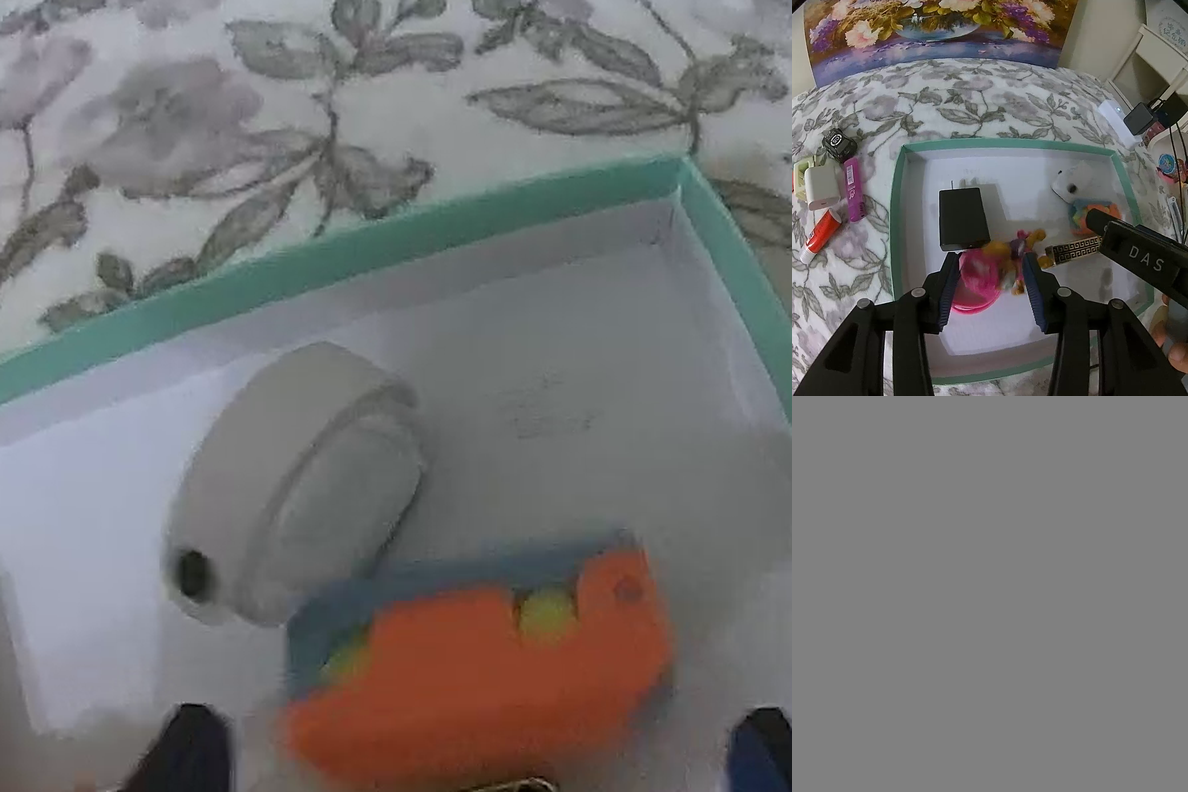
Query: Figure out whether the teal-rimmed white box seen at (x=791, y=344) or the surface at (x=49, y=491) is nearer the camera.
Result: The teal-rimmed white box seen at (x=791, y=344) is in front.
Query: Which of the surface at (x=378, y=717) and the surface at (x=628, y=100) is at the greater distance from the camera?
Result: The more distant is the surface at (x=628, y=100).
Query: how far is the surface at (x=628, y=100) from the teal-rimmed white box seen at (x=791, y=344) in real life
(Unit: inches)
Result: Around 4.2 inches, point to point.
